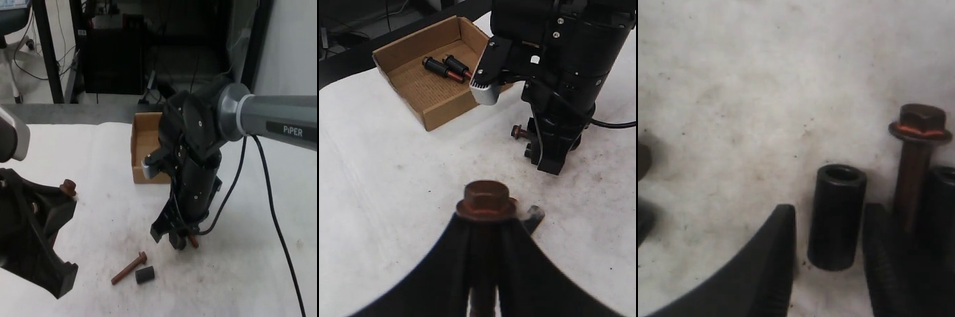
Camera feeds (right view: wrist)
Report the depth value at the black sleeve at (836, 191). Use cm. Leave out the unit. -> 11.3
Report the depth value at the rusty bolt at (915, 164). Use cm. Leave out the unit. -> 11.4
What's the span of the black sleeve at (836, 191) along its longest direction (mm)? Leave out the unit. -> 37
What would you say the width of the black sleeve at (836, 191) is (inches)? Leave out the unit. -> 0.7
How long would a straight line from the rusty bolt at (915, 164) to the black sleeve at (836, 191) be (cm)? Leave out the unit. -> 2.8
